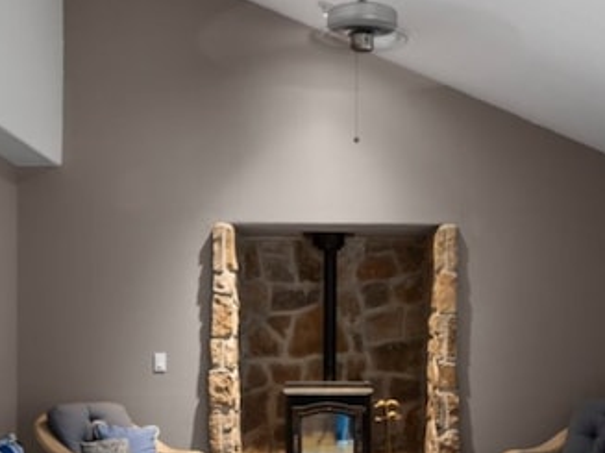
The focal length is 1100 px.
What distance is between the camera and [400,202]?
7.27m

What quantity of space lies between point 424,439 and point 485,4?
318 centimetres

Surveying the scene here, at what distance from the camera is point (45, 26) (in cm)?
687

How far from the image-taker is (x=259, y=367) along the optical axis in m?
7.75

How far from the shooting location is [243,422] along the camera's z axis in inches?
302

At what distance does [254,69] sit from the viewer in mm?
7338

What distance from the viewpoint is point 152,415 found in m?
7.12

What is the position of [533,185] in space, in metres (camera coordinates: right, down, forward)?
(1.54, -0.27, 7.31)

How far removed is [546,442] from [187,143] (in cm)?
307

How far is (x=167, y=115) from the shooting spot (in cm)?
730

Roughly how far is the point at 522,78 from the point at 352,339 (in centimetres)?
229

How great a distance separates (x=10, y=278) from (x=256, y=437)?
202cm

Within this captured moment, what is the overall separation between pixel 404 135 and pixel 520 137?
780 mm

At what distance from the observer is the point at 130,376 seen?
23.4 ft

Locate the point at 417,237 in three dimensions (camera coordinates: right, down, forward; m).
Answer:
(0.82, 0.08, 7.80)

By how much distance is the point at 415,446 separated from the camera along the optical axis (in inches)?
304

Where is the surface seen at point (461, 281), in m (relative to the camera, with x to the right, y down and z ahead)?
(1.06, 0.37, 7.27)

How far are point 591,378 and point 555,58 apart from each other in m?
2.32
